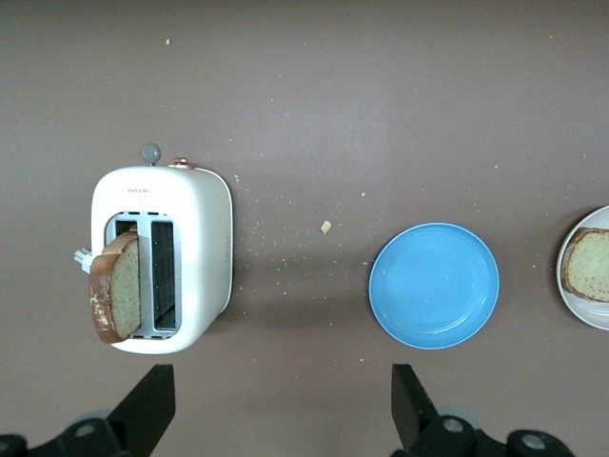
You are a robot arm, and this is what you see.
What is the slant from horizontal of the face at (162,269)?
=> 89 degrees.
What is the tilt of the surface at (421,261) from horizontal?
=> 1 degree.
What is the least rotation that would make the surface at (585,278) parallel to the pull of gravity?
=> 87 degrees.
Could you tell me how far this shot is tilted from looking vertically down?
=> 7 degrees.
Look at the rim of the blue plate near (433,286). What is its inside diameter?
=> 18.5 cm.
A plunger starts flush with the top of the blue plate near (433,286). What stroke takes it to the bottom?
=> 1.7 cm.
